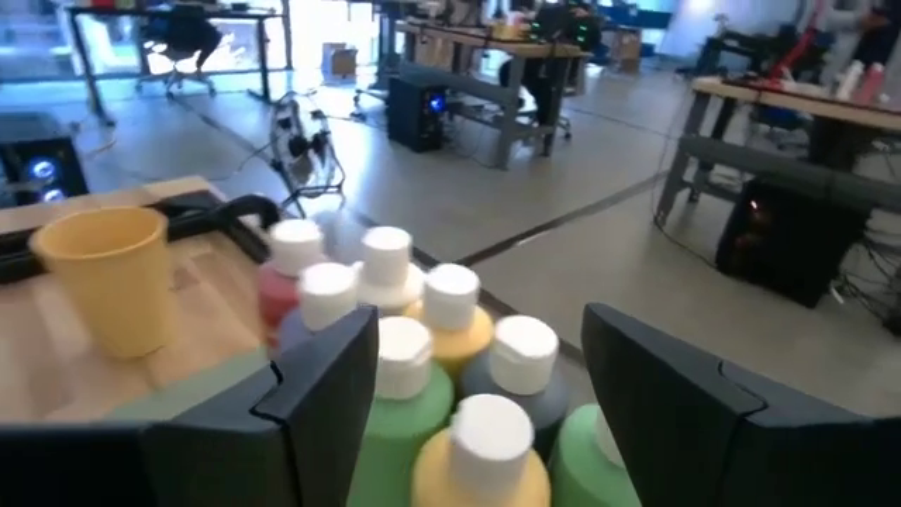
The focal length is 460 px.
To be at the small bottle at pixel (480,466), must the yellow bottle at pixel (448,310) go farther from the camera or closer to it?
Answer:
closer
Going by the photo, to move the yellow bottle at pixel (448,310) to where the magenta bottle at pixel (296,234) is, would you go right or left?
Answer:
left
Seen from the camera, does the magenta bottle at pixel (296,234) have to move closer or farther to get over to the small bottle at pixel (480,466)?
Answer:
closer
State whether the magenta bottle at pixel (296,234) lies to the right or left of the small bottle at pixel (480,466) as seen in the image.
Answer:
left
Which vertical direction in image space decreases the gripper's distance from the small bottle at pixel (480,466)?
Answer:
down
